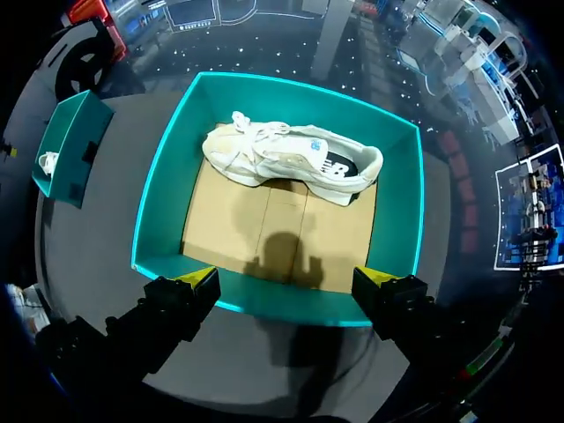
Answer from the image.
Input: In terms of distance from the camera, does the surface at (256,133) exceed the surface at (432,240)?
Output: no
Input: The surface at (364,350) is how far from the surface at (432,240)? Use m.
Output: about 0.312 m
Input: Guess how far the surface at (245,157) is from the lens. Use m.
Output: about 0.260 m
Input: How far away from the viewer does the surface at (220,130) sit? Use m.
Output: about 0.280 m
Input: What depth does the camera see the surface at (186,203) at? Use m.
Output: about 0.302 m
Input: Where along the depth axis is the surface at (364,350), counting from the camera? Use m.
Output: about 0.298 m
